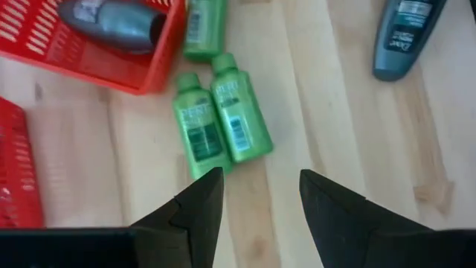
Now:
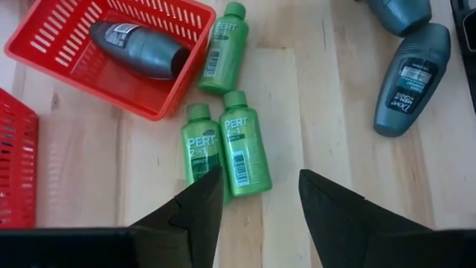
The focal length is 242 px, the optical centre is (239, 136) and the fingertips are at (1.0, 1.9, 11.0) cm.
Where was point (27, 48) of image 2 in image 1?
out of view
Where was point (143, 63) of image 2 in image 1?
[119, 37]
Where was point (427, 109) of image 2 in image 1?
[428, 44]
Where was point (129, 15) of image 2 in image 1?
out of view
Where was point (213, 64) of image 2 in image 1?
[195, 28]
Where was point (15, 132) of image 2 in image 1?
[2, 129]
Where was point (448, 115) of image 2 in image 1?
[452, 48]
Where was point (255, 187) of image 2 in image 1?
[256, 150]
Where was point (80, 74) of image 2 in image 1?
[58, 60]
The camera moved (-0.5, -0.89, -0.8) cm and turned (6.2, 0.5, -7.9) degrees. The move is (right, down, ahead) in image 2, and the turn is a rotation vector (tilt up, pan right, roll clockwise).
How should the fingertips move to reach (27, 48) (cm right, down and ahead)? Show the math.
In image 1: out of view, so can't triangulate
Depth by eye: about 21.3 cm
Right of the camera: about -18.9 cm
Down from the camera: about -7.8 cm
Offset = (right, down, depth) - fingertips = (-18.9, -7.8, 21.3) - (1.0, 1.9, 11.0) = (-19.9, -9.7, 10.3) cm
Would the fingertips close on that exact spot? no
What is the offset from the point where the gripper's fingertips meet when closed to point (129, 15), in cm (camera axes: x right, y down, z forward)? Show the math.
In image 1: out of view, so can't triangulate
Depth by eye: about 26.5 cm
Right of the camera: about -12.2 cm
Down from the camera: about -13.4 cm
Offset = (right, down, depth) - fingertips = (-12.2, -13.4, 26.5) - (1.0, 1.9, 11.0) = (-13.2, -15.3, 15.5) cm
Would the fingertips close on that exact spot? no
